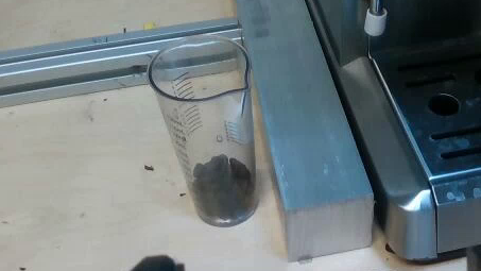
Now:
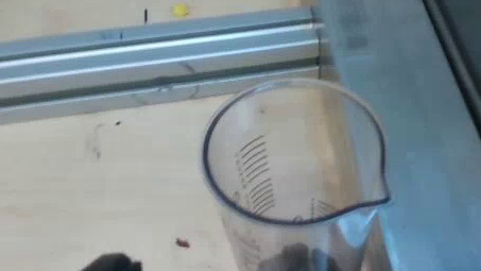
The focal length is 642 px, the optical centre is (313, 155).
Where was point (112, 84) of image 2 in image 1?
[100, 72]
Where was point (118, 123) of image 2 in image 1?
[105, 99]
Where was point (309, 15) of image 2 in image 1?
[236, 22]
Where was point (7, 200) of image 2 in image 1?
[31, 148]
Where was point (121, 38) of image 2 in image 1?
[106, 41]
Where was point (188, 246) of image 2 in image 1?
[152, 169]
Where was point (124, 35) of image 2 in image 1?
[109, 39]
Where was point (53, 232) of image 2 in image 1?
[62, 165]
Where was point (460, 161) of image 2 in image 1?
[320, 97]
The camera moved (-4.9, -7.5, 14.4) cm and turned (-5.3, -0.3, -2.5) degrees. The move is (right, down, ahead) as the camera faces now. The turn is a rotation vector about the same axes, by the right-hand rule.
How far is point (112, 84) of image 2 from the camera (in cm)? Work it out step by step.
Match in image 1: (100, 72)
Lens distortion: small
With the camera's turn undone = (100, 72) rotated by (5.3, 0.3, 2.5) degrees = (105, 2)
Parallax in y = 2 - 84 = -82 px
Pixels from centre = 2 - 155 = -153 px
Depth = (focal length * move down - pixels from centre * move ahead) / parallax = (642 * (-7.5) - (-153) * 14.4) / (-82) = (-4815 - (-2203.2)) / (-82) = -2611.8 / (-82) = 31.9 cm
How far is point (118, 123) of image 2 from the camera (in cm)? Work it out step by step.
Match in image 1: (105, 99)
Lens distortion: small
With the camera's turn undone = (105, 99) rotated by (5.3, 0.3, 2.5) degrees = (110, 30)
Parallax in y = 30 - 123 = -93 px
Pixels from centre = 30 - 155 = -125 px
Depth = (focal length * move down - pixels from centre * move ahead) / parallax = (642 * (-7.5) - (-125) * 14.4) / (-93) = (-4815 - (-1800)) / (-93) = -3015 / (-93) = 32.4 cm
